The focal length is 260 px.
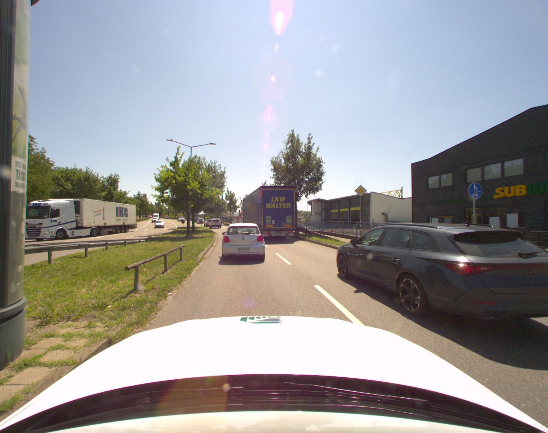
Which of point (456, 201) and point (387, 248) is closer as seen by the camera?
point (387, 248)

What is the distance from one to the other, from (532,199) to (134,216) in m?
42.2

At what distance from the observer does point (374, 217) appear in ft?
122

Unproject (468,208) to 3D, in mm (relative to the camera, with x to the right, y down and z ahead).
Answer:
(16294, -649, 22803)

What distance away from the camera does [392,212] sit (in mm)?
38067

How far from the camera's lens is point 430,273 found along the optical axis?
384 centimetres

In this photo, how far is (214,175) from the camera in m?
32.9

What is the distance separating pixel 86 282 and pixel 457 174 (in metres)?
24.5

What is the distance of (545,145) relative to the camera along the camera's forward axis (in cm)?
1591

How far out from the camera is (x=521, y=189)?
16.8 metres

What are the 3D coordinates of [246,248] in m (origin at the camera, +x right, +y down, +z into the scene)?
(-1.03, 1.18, 9.30)

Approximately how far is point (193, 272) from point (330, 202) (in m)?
43.1

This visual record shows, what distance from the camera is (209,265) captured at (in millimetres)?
8739

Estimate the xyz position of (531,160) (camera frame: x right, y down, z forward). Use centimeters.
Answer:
(1535, -329, 1648)

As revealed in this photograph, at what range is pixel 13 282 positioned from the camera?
2347 millimetres

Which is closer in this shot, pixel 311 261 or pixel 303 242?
pixel 311 261

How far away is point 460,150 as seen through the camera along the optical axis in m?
20.7

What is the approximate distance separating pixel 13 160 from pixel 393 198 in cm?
4099

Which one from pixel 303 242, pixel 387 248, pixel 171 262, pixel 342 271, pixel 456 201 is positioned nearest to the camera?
pixel 387 248

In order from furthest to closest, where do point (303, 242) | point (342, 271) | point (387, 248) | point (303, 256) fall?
point (303, 242) > point (303, 256) > point (342, 271) > point (387, 248)

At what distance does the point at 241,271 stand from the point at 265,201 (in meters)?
11.3

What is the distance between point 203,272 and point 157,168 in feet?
53.2

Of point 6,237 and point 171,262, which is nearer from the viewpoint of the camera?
point 6,237
